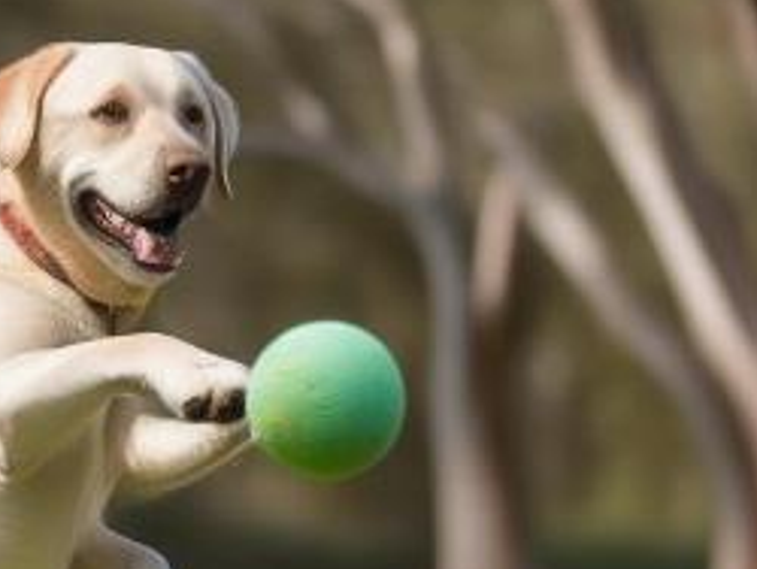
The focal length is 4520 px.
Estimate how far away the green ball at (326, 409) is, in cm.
824.2
